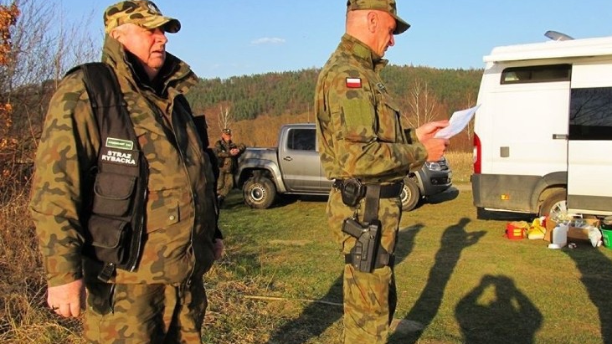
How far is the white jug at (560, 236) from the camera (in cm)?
718.4
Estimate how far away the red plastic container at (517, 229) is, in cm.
787.5
